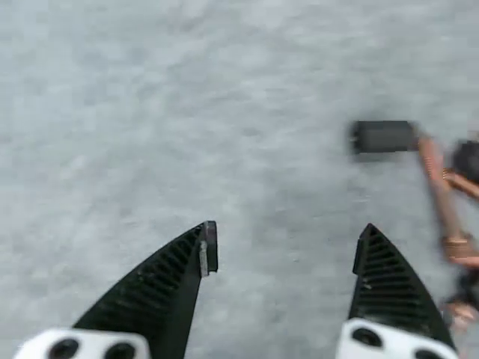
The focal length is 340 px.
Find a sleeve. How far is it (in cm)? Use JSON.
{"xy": [383, 136], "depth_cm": 18.7}
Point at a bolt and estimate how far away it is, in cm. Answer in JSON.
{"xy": [441, 203], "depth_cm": 20.8}
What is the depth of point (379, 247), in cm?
11.3
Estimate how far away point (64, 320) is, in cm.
18.9
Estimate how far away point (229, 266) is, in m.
0.196
